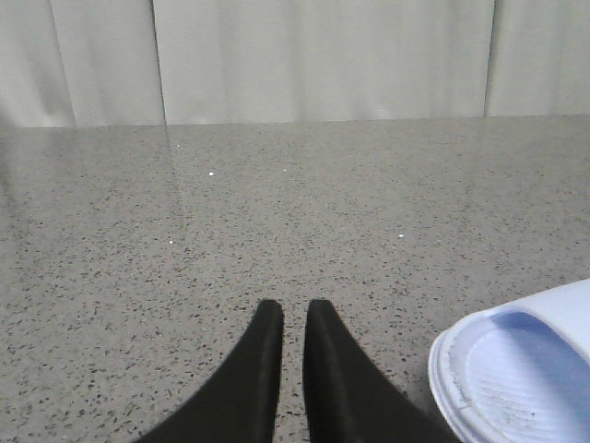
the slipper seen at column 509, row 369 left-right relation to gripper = right
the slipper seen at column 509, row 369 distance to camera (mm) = 188
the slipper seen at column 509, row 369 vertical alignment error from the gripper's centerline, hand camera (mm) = down by 58
